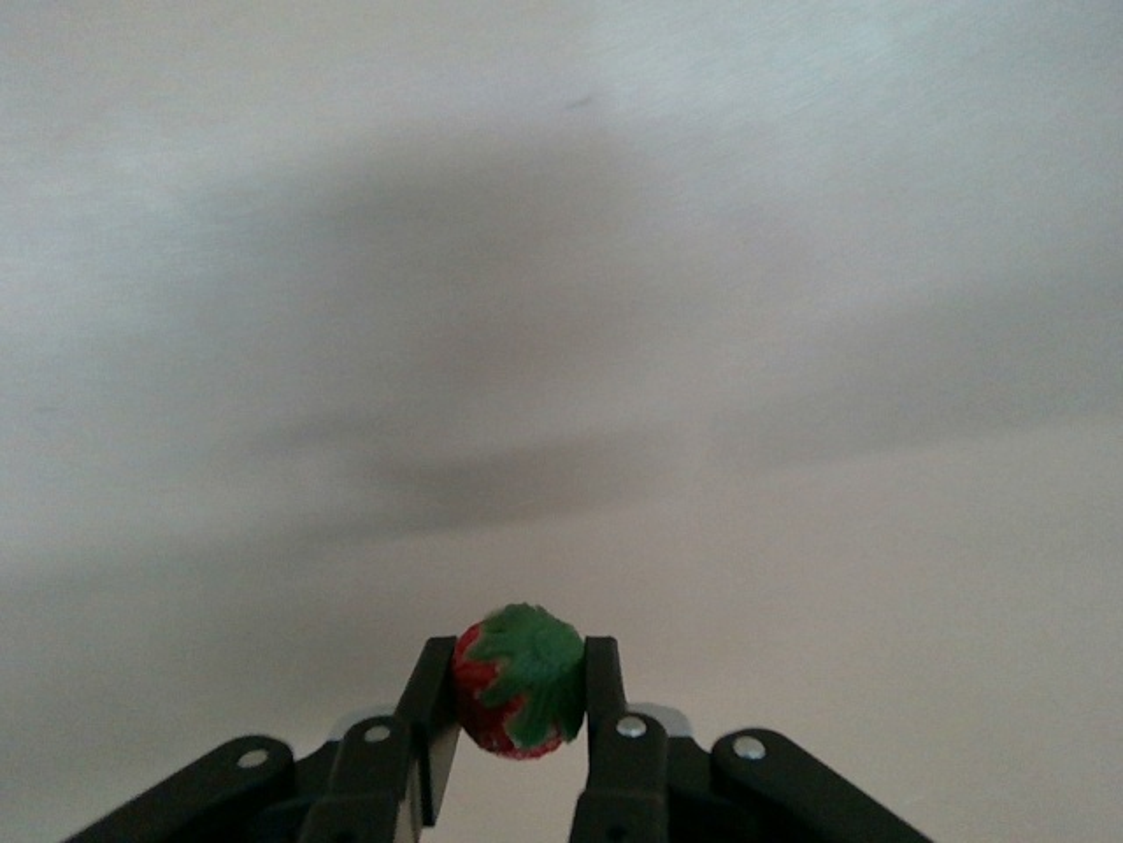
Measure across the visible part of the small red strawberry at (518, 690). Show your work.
Real size ≈ 3.2 cm
Edge pixels: (518, 605), (518, 757)
Size in pixels = 757 − 605 = 152 px
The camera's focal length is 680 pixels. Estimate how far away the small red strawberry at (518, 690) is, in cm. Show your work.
Depth = focal length × real size ÷ size in pixels = 680 × 3.2 ÷ 152 = 14.3 cm
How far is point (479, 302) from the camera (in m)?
0.245
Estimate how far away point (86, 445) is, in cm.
28.0
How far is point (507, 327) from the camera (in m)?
0.248
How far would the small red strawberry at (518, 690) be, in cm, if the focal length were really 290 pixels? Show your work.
Depth = focal length × real size ÷ size in pixels = 290 × 3.2 ÷ 152 = 6.1 cm
